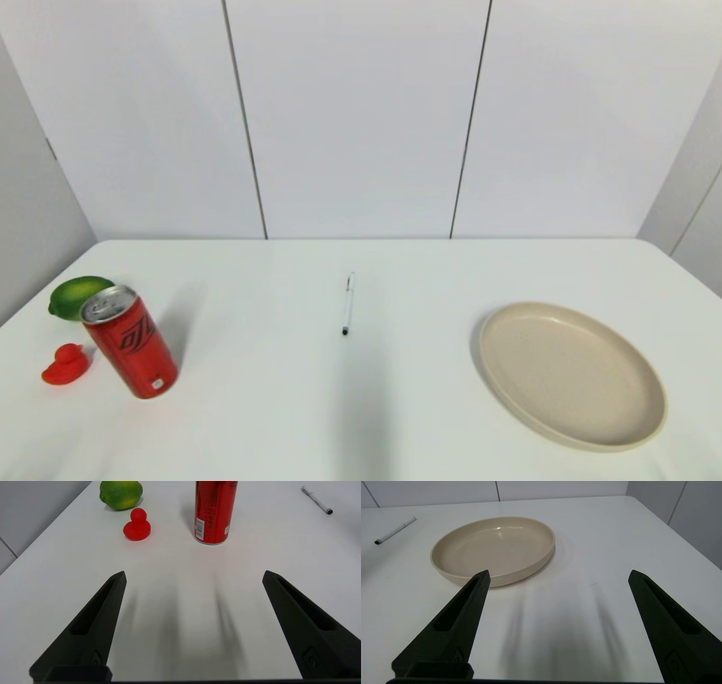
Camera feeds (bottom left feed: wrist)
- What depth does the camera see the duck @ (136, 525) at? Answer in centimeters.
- 29.7 cm.
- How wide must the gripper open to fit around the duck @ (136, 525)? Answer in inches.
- 1.4 in.
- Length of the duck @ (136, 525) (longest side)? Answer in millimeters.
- 51 mm.
